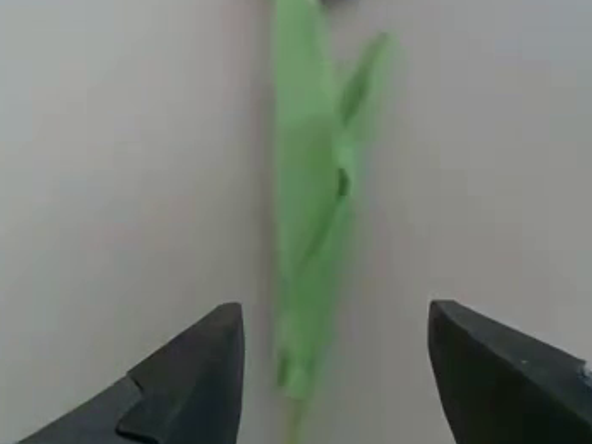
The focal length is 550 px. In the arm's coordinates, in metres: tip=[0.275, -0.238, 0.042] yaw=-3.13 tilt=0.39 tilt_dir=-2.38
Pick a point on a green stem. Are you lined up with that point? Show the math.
Green stem: at (308, 247)
Spot straight below the gripper: (277, 293)
Error right in the image ≈ 0.009 m
Error up in the image ≈ 0.012 m
Image right, in the arm's axes = (cos(yaw), sin(yaw)) = (cos(-3.13), sin(-3.13)) = (-1.000, -0.012)
Image up, in the arm's axes = (-sin(yaw), cos(yaw)) = (0.012, -1.000)
Move = error right * image right + error up * image up = 0.009 * (-1.000, -0.012) + 0.012 * (0.012, -1.000) = (-0.009, -0.012) m
Goal = tip + move = (0.275, -0.238) + (-0.009, -0.012) = (0.266, -0.250) m
Length of the move = sqrt((-0.009)^2 + (-0.012)^2) = 0.015 m
Lined up (within 0.02 m)? 0.015 < 0.02, so yes
